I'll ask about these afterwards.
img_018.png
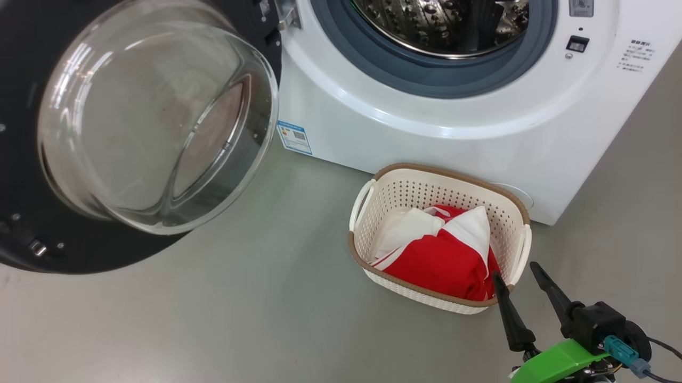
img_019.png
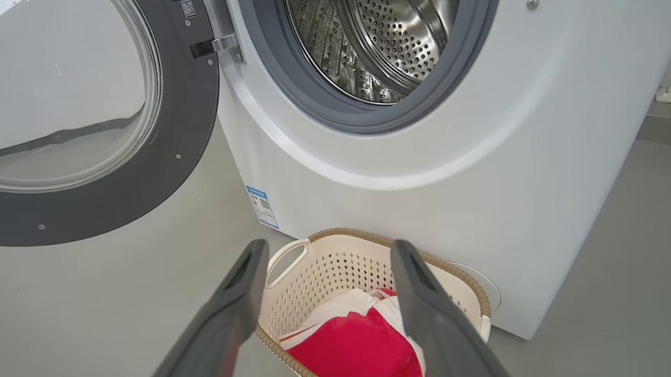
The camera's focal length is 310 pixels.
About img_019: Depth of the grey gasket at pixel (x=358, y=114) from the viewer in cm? 44.4 cm
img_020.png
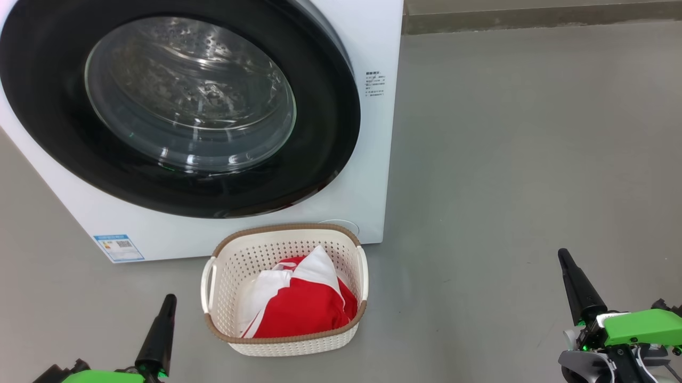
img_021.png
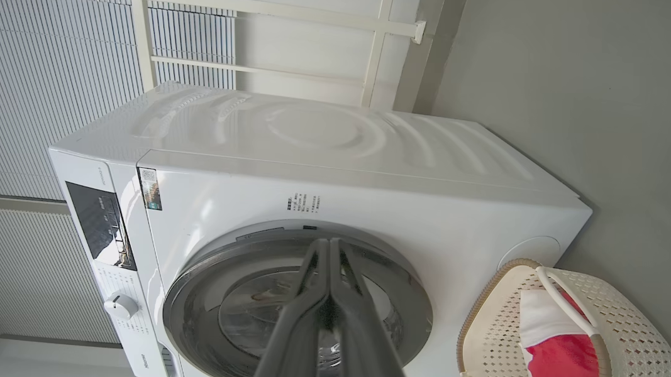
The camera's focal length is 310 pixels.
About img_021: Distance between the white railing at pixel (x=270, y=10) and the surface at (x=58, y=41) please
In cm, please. 91.4 cm
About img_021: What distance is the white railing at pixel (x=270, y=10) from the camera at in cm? 115.2 cm
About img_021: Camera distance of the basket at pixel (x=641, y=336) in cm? 36.1 cm
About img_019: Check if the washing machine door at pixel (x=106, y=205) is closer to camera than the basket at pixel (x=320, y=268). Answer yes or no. yes
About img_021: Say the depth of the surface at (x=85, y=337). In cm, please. 195.0 cm
